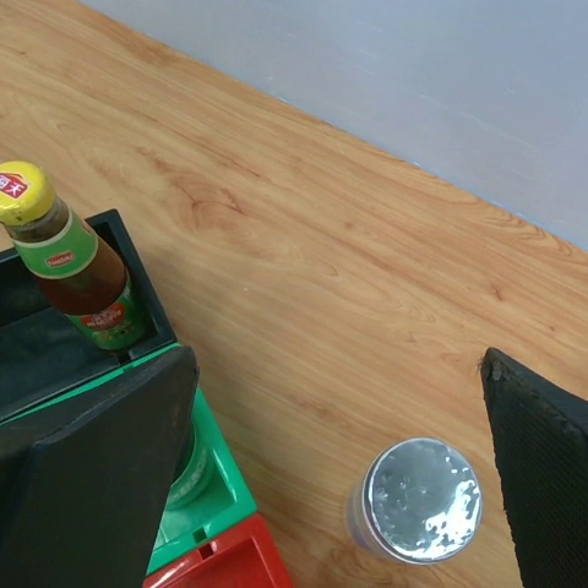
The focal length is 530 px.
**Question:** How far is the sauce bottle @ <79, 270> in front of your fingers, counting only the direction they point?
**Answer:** 12.9 centimeters

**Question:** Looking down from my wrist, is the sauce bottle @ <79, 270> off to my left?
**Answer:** Yes

